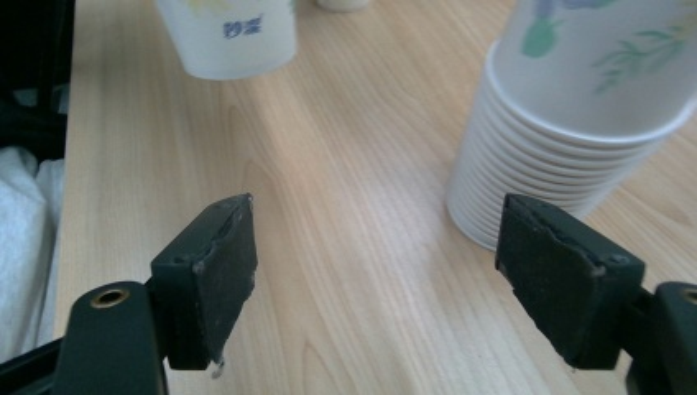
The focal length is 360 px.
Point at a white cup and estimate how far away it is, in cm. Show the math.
Position in the image: (234, 35)
Edge pixels: (173, 39), (295, 39)
Apparent size = 295 - 173 = 122 px
Real size ~ 5.1 cm
Distance from the camera = focal length * real size / apparent size = 360 * 5.1 / 122 = 15.0 cm
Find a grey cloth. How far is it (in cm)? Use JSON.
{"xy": [30, 180], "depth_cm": 25.5}
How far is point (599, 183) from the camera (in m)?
0.14
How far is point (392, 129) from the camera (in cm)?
25.3
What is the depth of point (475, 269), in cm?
19.5
